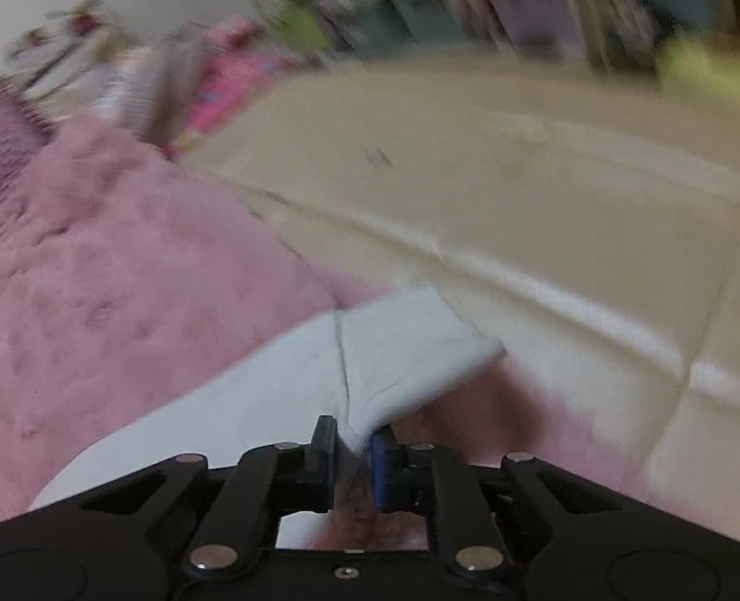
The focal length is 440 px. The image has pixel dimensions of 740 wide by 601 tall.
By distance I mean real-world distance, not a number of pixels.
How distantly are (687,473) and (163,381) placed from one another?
0.250 metres

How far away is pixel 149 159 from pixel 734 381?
2.347 feet

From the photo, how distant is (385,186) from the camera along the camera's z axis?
1.142 ft

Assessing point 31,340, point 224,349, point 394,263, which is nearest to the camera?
point 224,349

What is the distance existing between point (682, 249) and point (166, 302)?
319 millimetres

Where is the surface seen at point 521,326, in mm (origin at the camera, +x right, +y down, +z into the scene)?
(72, 12, 209)

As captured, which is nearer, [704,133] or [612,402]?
[612,402]

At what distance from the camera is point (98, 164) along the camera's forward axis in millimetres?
642

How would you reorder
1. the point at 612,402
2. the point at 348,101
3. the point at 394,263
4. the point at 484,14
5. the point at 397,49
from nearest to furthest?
the point at 612,402, the point at 394,263, the point at 348,101, the point at 484,14, the point at 397,49

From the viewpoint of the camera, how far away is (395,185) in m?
0.343

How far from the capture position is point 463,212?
11.46 inches

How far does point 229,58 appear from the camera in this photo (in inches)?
31.37

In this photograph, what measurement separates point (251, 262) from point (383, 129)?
9.03 inches

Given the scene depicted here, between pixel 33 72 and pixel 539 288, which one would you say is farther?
pixel 33 72

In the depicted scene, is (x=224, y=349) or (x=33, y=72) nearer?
(x=224, y=349)

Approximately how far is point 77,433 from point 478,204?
1.001 ft

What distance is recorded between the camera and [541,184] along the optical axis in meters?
0.282

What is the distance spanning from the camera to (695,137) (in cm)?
25.1

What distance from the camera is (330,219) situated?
0.343 meters

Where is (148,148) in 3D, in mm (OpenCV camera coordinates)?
(-344, -244, 622)

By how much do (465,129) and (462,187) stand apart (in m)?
0.089

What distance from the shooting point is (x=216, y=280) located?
0.899 ft

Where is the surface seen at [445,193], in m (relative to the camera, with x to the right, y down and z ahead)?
(0.053, -0.076, 0.313)
